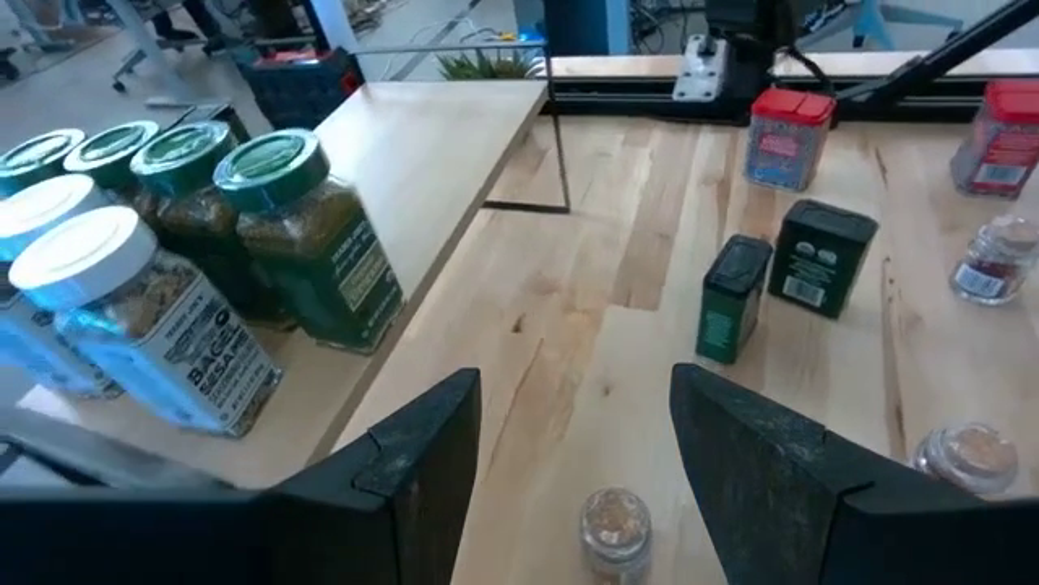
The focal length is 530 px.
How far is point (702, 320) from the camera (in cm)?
38.6
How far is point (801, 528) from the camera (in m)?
0.064
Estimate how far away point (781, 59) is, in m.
0.655
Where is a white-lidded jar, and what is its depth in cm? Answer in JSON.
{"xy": [146, 316], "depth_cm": 19.9}
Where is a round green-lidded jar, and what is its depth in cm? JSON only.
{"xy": [174, 163], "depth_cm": 22.5}
